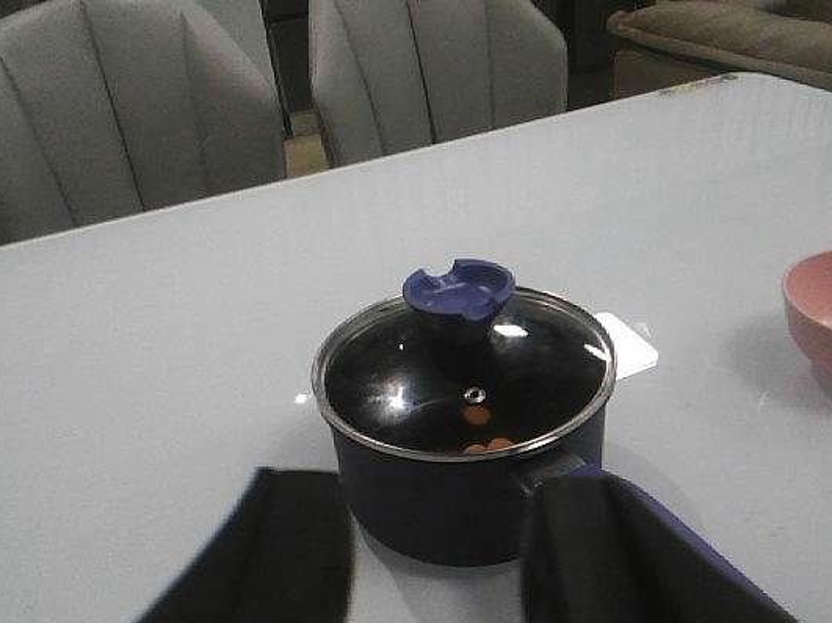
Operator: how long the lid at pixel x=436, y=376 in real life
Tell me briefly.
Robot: I'd put the lid at pixel x=436, y=376 at 169 mm.
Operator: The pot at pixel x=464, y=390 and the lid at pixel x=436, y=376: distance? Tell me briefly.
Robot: Looks like 23 mm.
